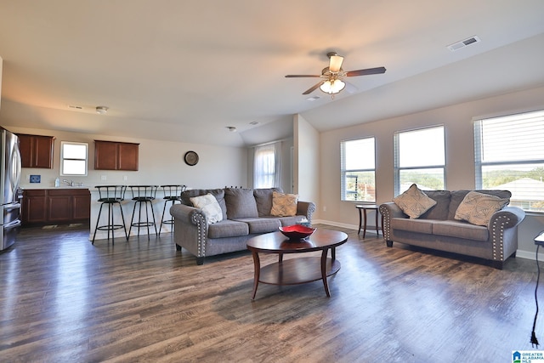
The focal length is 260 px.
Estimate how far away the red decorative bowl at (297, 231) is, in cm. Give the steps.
Endpoints: (279, 231), (315, 229)
True size ≈ 36.6 cm
Size in pixels = √((315 − 279)² + (231 − 229)²) = 36 px
Distance = focal length × true size / size in pixels = 260 × 36.6 / 36 = 264.3 cm
